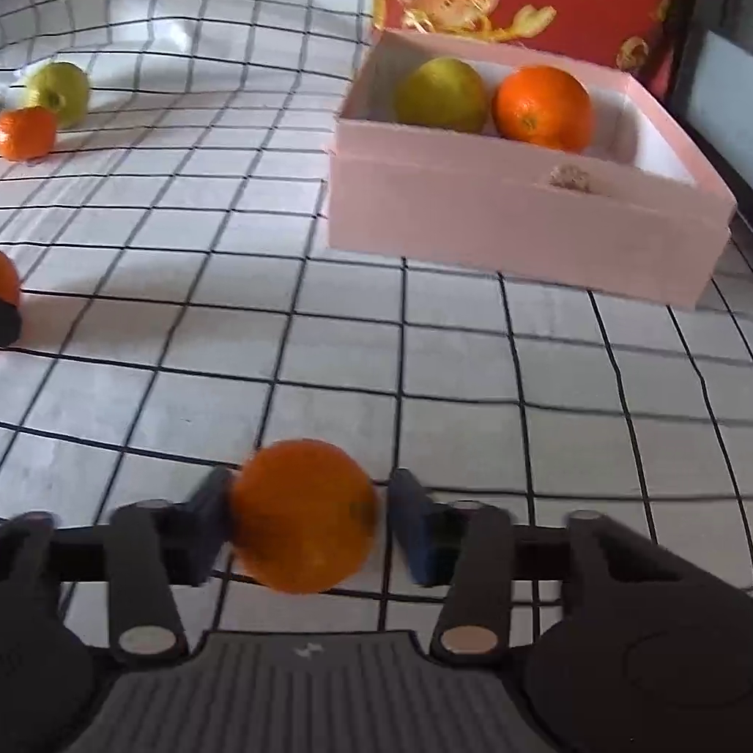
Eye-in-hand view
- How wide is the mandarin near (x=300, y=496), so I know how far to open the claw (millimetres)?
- ~34 millimetres
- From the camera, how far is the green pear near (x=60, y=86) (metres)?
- ~0.353 metres
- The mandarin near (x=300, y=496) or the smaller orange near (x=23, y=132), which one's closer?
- The mandarin
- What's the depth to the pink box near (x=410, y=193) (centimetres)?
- ~23.1 centimetres
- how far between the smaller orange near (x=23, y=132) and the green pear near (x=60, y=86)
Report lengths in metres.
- ~0.059 metres
